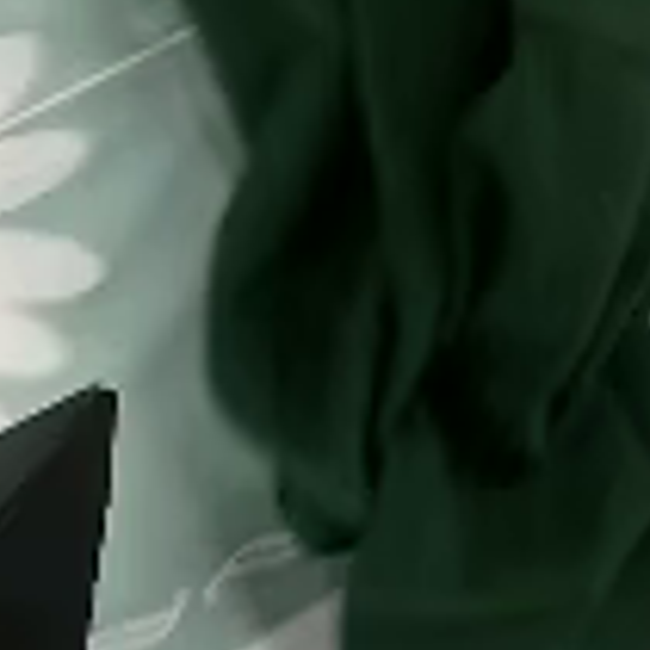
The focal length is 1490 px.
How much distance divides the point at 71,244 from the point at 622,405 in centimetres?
13.0

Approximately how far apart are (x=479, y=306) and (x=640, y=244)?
3.6 cm

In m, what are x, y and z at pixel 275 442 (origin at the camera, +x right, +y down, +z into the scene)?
(-0.010, 0.025, 0.320)

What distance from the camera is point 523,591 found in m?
0.334

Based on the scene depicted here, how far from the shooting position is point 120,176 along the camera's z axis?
0.292 metres

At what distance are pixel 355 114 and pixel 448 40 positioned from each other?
24 millimetres

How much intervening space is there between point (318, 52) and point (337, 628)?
0.134 meters

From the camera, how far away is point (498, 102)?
28.0 cm

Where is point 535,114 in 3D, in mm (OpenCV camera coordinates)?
(40, -40, 279)

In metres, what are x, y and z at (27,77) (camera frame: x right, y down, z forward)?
(-0.056, -0.047, 0.280)

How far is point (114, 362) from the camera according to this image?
303 millimetres

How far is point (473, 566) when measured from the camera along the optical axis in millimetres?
331

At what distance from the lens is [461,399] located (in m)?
0.321

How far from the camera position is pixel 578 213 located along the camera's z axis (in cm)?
28.8

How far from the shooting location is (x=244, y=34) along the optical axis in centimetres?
28.7

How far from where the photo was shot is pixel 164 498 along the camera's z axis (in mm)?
317

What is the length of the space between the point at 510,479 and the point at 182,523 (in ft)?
0.239

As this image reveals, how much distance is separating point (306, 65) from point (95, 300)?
2.46 inches
